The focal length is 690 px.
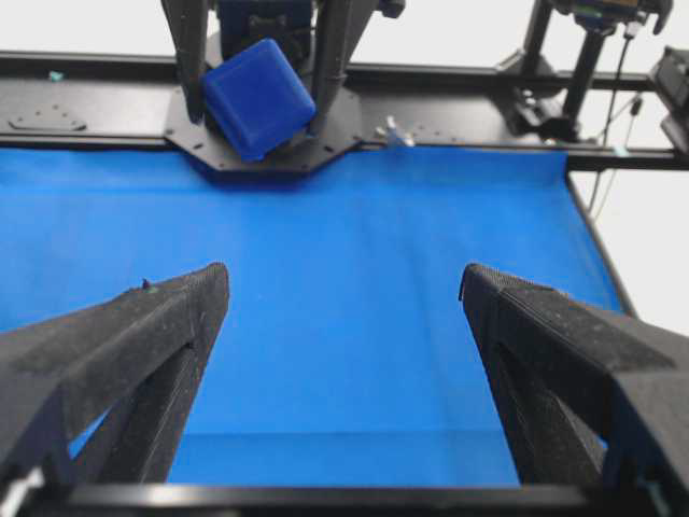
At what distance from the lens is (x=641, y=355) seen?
98 millimetres

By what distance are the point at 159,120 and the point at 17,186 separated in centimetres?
17.1

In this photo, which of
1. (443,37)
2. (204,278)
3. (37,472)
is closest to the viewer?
(37,472)

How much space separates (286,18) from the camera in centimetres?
63.6

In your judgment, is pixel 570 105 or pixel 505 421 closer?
pixel 505 421

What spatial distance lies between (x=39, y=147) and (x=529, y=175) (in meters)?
0.501

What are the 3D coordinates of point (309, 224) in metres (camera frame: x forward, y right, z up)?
(0.641, -0.022, 0.027)

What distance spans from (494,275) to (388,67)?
73.2 centimetres

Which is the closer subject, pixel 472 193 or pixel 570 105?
pixel 472 193

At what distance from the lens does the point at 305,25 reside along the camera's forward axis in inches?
25.40

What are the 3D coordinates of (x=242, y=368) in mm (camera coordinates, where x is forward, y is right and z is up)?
(520, -69, -88)

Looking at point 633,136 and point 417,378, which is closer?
point 417,378

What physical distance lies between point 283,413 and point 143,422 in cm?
37.2

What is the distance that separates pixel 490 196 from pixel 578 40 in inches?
15.37

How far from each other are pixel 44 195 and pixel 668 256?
1.942ft

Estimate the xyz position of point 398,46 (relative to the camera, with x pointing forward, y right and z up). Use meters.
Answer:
(0.913, 0.087, 0.276)

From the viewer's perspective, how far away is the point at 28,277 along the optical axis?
574 millimetres

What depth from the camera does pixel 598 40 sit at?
0.738 m

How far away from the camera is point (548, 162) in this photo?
0.707m

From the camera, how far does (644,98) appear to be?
0.853 meters

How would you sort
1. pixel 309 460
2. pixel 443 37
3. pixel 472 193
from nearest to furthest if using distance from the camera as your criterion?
1. pixel 309 460
2. pixel 472 193
3. pixel 443 37

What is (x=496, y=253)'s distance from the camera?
63.0 centimetres

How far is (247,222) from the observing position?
2.091ft
